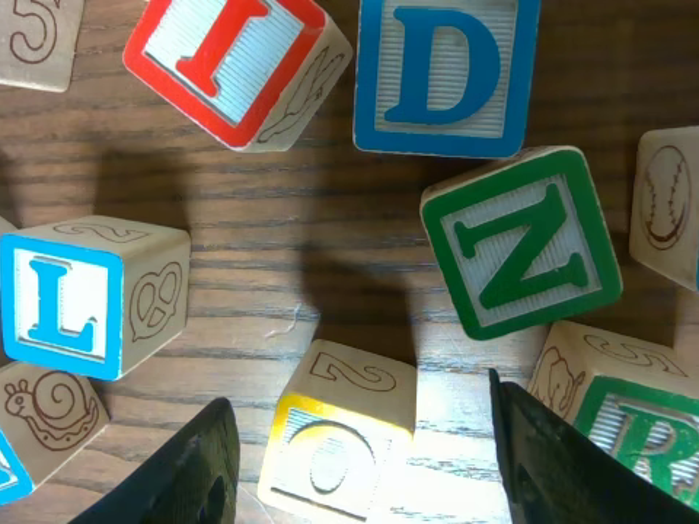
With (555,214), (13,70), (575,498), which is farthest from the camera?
(13,70)

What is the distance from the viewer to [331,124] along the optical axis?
0.380 feet

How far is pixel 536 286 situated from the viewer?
8.6 centimetres

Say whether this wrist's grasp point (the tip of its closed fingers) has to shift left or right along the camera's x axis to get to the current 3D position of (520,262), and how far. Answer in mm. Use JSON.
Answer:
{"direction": "right", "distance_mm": 30}

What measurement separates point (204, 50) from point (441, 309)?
0.262 ft

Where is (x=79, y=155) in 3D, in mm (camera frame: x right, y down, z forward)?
(-73, -29, 128)

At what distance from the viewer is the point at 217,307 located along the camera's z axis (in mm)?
132

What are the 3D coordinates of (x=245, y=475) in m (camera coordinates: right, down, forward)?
(-0.031, 0.064, 0.142)

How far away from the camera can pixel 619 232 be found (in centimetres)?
11.0

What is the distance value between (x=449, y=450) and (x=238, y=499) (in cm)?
6.7

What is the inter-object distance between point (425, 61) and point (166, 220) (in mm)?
82

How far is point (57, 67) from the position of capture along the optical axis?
0.385 ft

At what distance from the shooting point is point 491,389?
0.396 ft

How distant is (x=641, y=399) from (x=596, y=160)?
5.3 centimetres

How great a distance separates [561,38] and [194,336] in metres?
0.120

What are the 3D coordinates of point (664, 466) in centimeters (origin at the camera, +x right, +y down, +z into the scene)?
(6.1, 4.0, 9.0)

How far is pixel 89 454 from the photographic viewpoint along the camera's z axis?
0.150m

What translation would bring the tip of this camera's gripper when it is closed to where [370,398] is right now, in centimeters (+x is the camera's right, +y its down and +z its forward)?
(0.4, -0.4, 1.0)

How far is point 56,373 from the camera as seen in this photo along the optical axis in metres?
0.134

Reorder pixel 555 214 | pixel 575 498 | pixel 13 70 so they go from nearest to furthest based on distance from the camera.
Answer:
pixel 575 498
pixel 555 214
pixel 13 70

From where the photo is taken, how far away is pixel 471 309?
8.9 centimetres

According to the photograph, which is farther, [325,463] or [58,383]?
[58,383]

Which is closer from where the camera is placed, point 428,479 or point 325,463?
point 325,463

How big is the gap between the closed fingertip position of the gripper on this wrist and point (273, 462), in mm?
22

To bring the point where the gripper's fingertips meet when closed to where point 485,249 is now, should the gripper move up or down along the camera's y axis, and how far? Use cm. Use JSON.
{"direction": "up", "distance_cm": 3.7}

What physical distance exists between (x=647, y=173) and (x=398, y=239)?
57mm

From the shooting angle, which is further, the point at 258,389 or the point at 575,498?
the point at 258,389
